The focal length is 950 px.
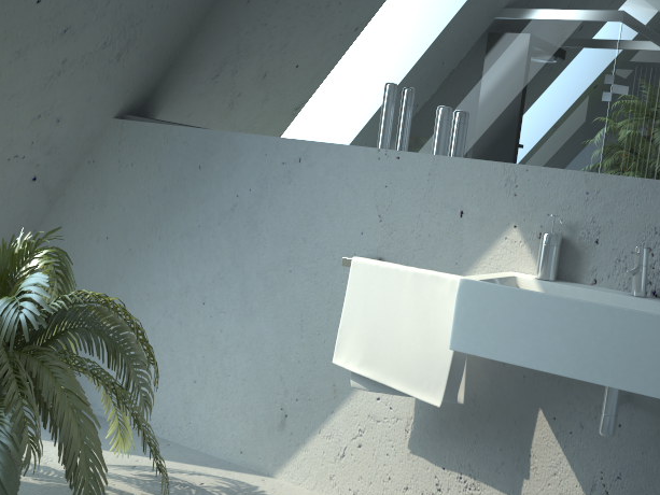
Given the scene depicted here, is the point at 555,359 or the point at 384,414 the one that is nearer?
the point at 555,359

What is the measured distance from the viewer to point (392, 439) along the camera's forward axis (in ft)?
10.5

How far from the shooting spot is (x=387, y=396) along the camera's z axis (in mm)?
3224

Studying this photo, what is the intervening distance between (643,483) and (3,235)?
2.69 m

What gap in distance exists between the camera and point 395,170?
126 inches

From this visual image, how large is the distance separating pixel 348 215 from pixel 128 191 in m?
1.04

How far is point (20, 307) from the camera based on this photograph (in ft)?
8.02

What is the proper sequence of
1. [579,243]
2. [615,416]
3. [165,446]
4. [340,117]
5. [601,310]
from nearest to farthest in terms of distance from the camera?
[601,310] → [615,416] → [579,243] → [340,117] → [165,446]

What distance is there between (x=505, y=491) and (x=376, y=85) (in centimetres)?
143

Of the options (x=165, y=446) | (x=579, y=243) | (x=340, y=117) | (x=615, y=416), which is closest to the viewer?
(x=615, y=416)

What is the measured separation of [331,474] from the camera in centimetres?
335

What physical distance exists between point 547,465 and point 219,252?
1.42 metres

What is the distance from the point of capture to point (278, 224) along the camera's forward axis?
3.45 metres

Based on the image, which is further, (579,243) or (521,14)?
(521,14)

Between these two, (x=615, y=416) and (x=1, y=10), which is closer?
(x=615, y=416)

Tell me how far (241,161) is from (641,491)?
5.77 ft

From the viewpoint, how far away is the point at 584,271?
113 inches

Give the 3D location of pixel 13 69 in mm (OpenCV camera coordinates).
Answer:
(-1111, -625, 3316)

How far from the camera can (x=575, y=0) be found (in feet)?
9.77

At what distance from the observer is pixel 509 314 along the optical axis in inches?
101

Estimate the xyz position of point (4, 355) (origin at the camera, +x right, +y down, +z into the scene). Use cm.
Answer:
(-84, 28, 246)

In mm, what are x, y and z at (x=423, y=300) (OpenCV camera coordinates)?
(285, 162, 2916)

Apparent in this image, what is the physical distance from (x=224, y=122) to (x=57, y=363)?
141cm
